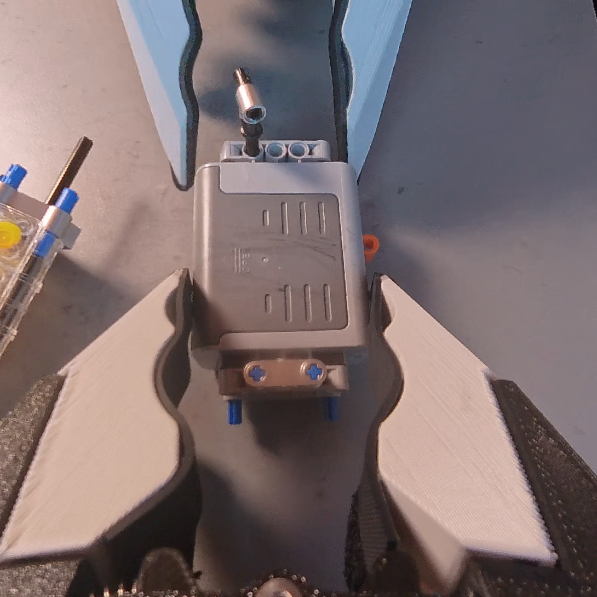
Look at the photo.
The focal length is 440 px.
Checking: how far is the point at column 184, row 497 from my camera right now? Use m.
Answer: 0.069
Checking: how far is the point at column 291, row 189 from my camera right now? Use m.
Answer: 0.148
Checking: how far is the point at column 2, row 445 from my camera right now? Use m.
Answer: 0.073
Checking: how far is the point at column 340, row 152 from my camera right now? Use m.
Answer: 0.164
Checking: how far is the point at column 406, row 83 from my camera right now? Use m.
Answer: 0.208
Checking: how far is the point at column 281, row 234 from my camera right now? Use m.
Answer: 0.142
